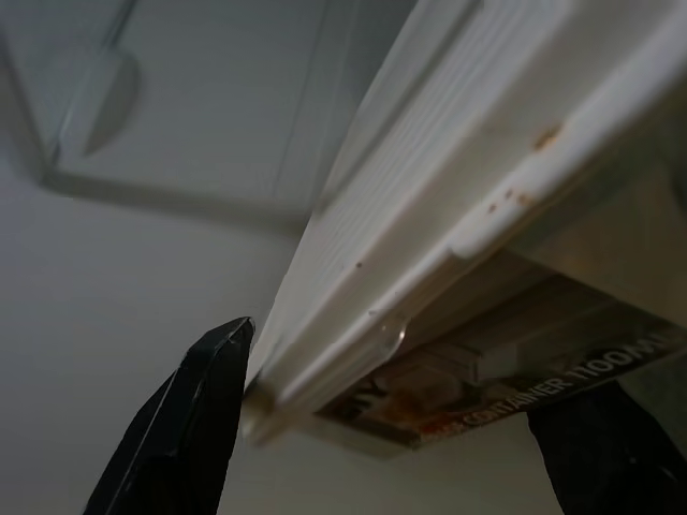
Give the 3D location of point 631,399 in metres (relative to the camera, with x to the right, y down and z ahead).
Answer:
(0.050, 0.026, 0.074)

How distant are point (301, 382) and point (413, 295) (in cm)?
3.7

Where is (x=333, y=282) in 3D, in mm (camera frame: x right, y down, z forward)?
(-2, 6, 77)

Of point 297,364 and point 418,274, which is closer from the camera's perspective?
point 418,274

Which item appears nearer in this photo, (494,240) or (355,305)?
(494,240)

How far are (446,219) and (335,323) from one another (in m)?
0.030

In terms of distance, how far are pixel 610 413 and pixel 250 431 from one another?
73 millimetres

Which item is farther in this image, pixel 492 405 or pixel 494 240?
pixel 492 405

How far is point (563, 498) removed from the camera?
0.248 ft

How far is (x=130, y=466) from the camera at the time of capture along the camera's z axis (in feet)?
0.204

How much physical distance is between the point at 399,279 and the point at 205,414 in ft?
0.130

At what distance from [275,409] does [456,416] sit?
3.9 cm

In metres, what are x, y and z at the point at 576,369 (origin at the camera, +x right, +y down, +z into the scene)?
(0.036, 0.019, 0.067)

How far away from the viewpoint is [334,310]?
0.077 m

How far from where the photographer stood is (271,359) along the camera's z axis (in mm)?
95

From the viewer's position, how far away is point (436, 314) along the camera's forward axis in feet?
0.212

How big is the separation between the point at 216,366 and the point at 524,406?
2.16 inches

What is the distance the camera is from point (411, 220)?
0.062m

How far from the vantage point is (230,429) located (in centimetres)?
8.2

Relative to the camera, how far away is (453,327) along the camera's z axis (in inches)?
2.60

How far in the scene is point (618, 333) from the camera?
0.061 meters
